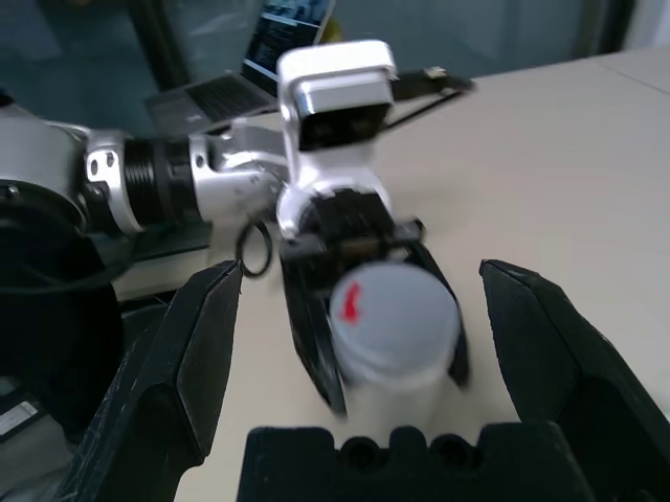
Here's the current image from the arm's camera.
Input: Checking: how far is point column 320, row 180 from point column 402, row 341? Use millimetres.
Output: 130 millimetres.
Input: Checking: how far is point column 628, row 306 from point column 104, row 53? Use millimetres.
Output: 1534 millimetres.
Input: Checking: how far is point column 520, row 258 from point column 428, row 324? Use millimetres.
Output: 243 millimetres.
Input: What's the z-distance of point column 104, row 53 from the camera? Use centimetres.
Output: 130.9 centimetres.
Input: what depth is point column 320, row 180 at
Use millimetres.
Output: 249 millimetres.
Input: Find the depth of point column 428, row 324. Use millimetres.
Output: 151 millimetres.
